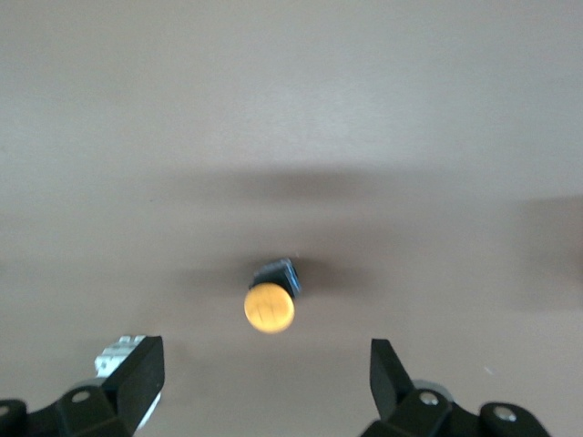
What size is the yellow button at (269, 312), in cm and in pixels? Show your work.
Actual size ≈ 3.9 cm
Edge pixels: (269, 283), (269, 332)
Apparent size = 332 − 283 = 49 px
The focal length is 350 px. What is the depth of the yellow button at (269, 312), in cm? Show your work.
Depth = focal length × actual size ÷ apparent size = 350 × 3.9 ÷ 49 = 27.9 cm
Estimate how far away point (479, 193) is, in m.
0.321
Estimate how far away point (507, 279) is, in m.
0.333
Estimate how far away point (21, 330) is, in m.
0.377
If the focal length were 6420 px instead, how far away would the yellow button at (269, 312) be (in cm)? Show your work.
Depth = focal length × actual size ÷ apparent size = 6420 × 3.9 ÷ 49 = 511.0 cm
